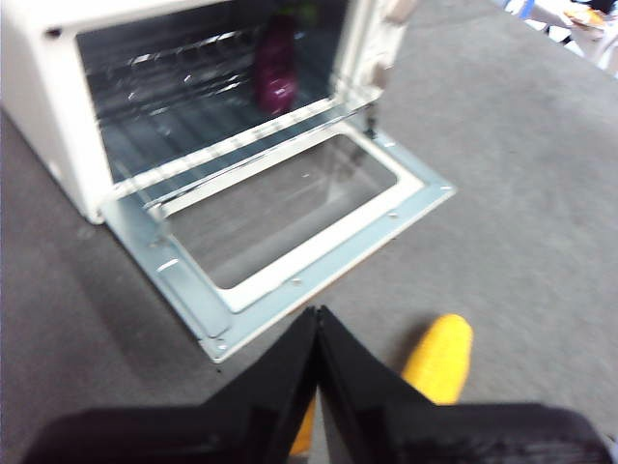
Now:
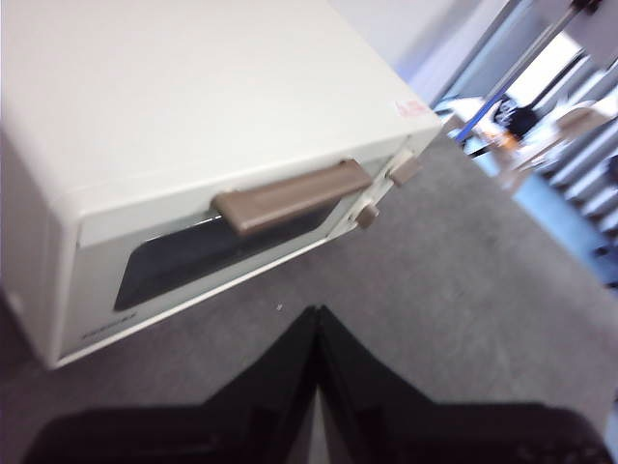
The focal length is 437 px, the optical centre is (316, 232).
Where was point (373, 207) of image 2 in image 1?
[385, 61]
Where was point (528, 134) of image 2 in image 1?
[612, 9]
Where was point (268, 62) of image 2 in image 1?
out of view
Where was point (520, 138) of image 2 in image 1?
[605, 15]
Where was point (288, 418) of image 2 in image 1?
on the gripper
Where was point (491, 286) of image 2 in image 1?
[548, 142]
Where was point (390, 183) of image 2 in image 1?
[399, 30]
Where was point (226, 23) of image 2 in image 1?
out of view
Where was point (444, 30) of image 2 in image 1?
out of view
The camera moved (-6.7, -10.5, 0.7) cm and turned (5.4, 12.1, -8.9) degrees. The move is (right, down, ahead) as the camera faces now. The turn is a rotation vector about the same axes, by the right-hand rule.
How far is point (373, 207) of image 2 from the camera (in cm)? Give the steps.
In image 1: (385, 61)
Lens distortion: small
Without the rotation = (385, 61) rotated by (-5.4, -12.1, 8.9) degrees = (313, 114)
Disparity in y = 114 - 207 = -93 px
Pixels from centre = 114 - 232 = -118 px
Depth = (focal length × move down - pixels from centre × move ahead) / disparity = (437 × (-10.5) - (-118) × 0.7) / (-93) = (-4588.5 - (-82.6)) / (-93) = -4505.9 / (-93) = 48.5 cm
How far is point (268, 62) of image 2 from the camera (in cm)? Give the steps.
In image 1: out of view, so can't triangulate
Estimated depth ≈ 34.4 cm
